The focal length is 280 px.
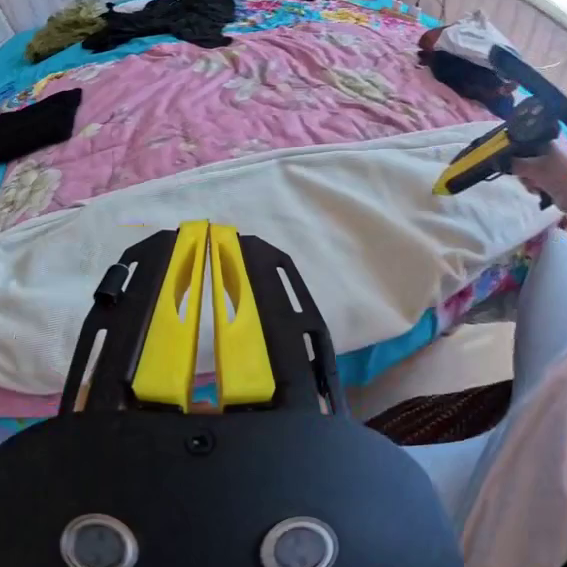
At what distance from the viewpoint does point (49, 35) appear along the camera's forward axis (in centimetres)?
52.9

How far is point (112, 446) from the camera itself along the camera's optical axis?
46 millimetres

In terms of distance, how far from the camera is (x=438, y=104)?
517mm

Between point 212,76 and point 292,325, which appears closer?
point 292,325

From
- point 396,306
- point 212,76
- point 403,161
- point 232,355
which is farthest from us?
point 212,76

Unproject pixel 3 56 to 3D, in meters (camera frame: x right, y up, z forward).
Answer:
(-1.276, 1.020, 0.550)

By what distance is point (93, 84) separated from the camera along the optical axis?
0.445 meters

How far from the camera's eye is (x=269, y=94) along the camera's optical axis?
0.482 metres

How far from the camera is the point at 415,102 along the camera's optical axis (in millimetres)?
512

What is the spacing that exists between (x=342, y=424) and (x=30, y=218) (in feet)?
1.522

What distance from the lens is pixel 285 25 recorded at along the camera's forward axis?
669mm

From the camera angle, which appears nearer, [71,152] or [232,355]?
[232,355]

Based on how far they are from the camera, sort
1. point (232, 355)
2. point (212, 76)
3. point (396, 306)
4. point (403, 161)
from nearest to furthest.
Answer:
point (232, 355), point (396, 306), point (403, 161), point (212, 76)

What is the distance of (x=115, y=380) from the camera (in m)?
0.060

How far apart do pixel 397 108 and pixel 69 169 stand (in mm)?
650

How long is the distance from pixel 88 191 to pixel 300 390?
42.2cm

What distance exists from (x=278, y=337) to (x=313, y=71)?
2.236ft

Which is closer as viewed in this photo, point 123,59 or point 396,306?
point 396,306

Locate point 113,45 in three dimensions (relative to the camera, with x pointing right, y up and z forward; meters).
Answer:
(-0.507, 0.742, 0.554)

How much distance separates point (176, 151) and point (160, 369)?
40.5cm

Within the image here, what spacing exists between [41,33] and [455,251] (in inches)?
59.06

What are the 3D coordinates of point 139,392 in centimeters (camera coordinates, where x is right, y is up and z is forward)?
(-3.3, -2.8, 6.1)

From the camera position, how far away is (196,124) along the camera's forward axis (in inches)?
16.23
